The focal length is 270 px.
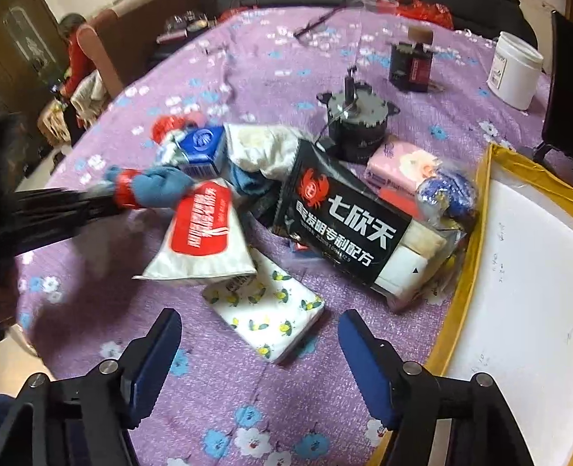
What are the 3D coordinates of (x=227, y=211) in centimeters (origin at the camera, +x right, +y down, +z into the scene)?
(-4.2, -1.5, 19.0)

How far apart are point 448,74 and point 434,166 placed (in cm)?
26.1

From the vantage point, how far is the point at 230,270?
161 millimetres

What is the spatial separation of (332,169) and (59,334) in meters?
0.298

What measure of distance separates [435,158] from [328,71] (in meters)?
0.220

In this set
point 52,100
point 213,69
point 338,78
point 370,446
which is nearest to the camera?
point 370,446

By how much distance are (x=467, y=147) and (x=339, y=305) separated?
0.234 meters

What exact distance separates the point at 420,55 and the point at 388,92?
0.236 ft

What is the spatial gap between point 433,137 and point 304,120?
0.494 feet

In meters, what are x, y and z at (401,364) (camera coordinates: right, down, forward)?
(0.039, 0.043, 0.076)

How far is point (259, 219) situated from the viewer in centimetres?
22.1

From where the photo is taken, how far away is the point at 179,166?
0.233m

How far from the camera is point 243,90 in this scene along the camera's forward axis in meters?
0.345

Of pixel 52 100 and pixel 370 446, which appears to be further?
pixel 52 100

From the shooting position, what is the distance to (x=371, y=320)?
0.183 metres

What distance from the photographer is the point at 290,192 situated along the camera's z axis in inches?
7.74

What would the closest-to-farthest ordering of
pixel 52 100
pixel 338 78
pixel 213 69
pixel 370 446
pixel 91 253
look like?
1. pixel 370 446
2. pixel 91 253
3. pixel 338 78
4. pixel 213 69
5. pixel 52 100

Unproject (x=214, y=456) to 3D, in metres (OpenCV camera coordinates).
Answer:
(-0.046, 0.157, 0.137)

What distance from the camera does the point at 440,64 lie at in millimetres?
342

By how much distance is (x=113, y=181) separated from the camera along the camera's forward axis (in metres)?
0.198

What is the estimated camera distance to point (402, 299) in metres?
0.159

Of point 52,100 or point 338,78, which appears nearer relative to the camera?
point 338,78

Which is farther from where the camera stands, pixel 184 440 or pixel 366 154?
pixel 366 154
